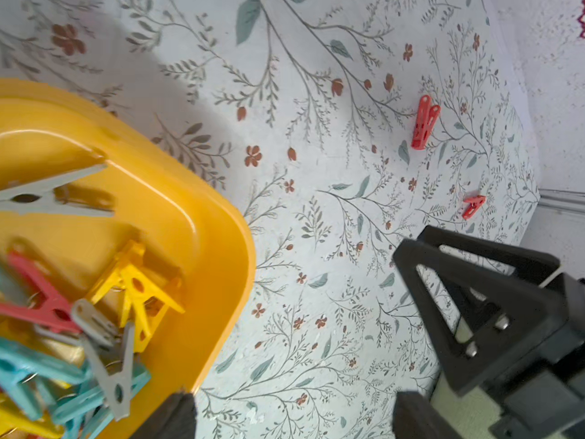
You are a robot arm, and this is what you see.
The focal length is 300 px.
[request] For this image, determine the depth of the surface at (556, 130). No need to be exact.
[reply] Approximately 57 centimeters
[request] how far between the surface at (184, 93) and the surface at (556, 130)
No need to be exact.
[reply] Approximately 68 centimeters
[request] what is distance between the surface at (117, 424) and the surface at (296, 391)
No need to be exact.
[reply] Approximately 20 centimeters
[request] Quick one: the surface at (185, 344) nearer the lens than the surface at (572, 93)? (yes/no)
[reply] Yes
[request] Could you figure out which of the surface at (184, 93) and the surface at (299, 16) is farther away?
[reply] The surface at (299, 16)
